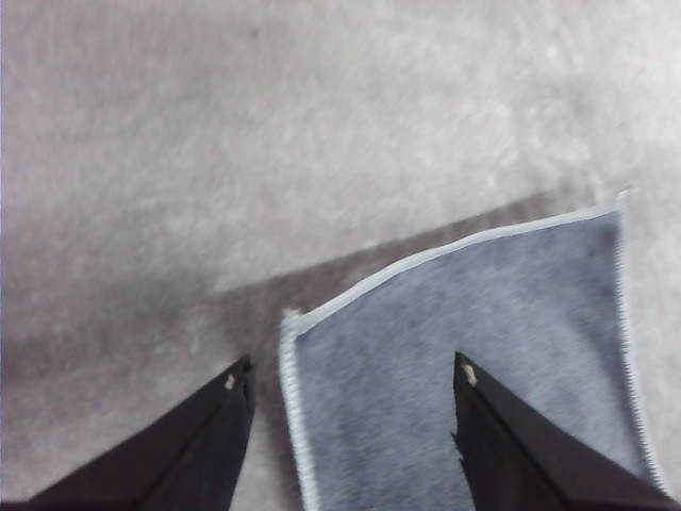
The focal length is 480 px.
- Say how far the spot at pixel (443, 435) is from the cloth located at (426, 330). [cm] Reply in plain English.
- Just about 5 cm.
- does the cloth located at (426, 330) exceed 9 cm in distance from the camera
- Yes
- the spot at pixel (620, 88) vs the spot at pixel (183, 87), which is further away
Reply in plain English.
- I think the spot at pixel (620, 88).
